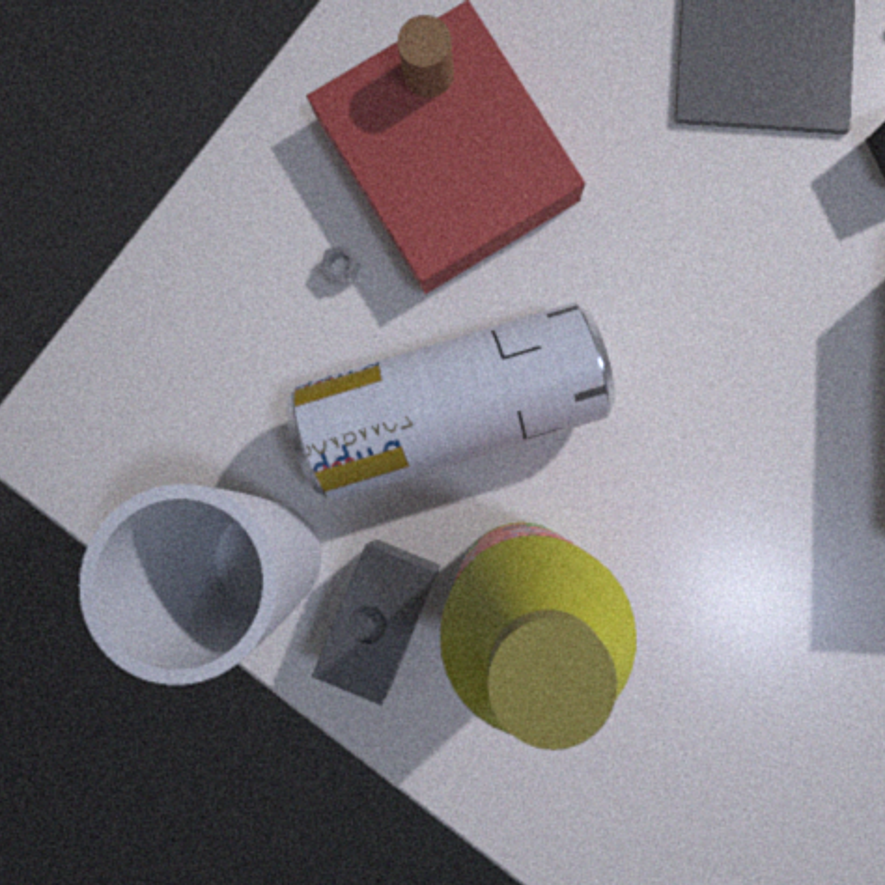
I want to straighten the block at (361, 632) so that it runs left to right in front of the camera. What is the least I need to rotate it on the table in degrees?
68 deg.
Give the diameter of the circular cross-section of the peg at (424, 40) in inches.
0.9 inches.
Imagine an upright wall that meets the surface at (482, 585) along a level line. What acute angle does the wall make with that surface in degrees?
27 deg.
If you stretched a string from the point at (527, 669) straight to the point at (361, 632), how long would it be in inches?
6.3 inches.
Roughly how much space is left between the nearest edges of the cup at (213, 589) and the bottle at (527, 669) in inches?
2.3 inches.
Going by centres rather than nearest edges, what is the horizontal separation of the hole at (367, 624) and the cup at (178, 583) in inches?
2.3 inches.
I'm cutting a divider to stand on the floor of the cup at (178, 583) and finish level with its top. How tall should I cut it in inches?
3.5 inches.
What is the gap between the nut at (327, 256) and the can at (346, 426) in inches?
1.9 inches.
